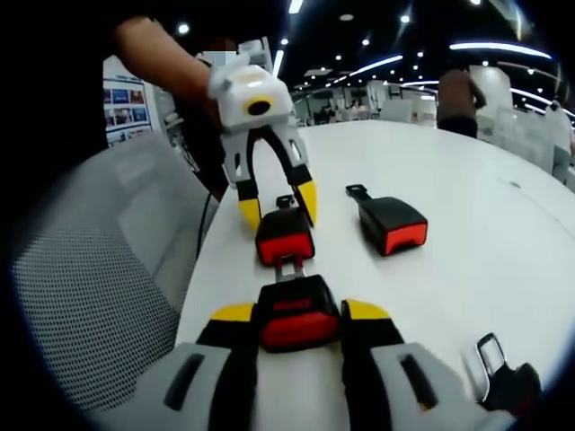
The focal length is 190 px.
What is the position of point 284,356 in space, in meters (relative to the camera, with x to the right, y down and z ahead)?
(-0.006, 0.087, 0.100)

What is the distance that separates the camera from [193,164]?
113.8cm

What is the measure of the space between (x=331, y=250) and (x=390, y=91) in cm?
666.7

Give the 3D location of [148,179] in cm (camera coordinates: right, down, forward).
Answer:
(-20.7, -5.9, 20.8)

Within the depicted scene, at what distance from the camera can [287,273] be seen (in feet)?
0.520

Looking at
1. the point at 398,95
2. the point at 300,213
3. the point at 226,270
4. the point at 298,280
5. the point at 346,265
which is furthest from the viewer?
the point at 398,95

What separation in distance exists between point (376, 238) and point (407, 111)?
1569mm

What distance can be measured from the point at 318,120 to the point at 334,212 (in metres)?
6.094

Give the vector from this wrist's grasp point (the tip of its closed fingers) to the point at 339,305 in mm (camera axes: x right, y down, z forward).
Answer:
(29, 1, 1)

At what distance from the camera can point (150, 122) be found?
147.9 centimetres

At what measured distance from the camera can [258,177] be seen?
1.443 feet

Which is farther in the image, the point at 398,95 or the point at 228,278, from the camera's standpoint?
the point at 398,95

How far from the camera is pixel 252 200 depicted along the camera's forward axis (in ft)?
0.662

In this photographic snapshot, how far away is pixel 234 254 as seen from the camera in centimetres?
20.1

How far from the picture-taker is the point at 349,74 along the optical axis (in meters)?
4.642

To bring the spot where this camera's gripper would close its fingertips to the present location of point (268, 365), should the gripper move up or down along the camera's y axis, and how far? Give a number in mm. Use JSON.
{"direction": "down", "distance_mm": 31}

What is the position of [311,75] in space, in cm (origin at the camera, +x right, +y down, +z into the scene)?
(58.3, -479.2, 492.8)

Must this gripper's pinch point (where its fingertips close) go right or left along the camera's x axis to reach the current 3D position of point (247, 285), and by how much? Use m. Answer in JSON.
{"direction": "left", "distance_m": 0.045}

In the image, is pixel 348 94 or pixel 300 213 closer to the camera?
pixel 300 213

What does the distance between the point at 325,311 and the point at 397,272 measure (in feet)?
0.259

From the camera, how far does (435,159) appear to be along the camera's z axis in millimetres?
364

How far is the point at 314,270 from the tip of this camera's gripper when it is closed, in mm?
42

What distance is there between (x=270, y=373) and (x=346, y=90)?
264.55 inches

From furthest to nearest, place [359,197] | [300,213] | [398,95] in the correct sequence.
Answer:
1. [398,95]
2. [359,197]
3. [300,213]

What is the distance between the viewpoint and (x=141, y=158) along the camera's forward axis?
20.4 cm

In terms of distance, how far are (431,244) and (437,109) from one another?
6.335m

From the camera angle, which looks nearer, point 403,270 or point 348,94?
point 403,270
